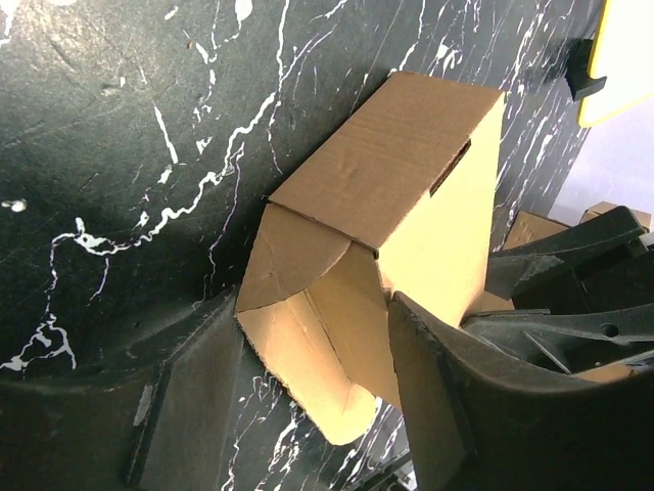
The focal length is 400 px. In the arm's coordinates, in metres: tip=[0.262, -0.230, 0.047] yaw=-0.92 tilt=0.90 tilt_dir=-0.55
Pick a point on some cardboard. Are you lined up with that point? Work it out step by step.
Cardboard: at (384, 212)
Spot straight below the gripper: (257, 266)
Error right in the picture ≈ 0.019 m
Error up in the picture ≈ 0.035 m
Picture right, in the arm's axes = (cos(yaw), sin(yaw)) = (cos(-0.92), sin(-0.92)) = (0.606, -0.796)
Picture up, in the arm's axes = (-sin(yaw), cos(yaw)) = (0.796, 0.606)
Move = error right · picture right + error up · picture up = 0.019 · (0.606, -0.796) + 0.035 · (0.796, 0.606) = (0.039, 0.006) m
New position = tip + move = (0.262, -0.230) + (0.039, 0.006) = (0.301, -0.224) m
Distance to move = √(0.039² + 0.006²) = 0.039 m
Lined up (within 0.02 m)? 0.039 ≥ 0.02, so no
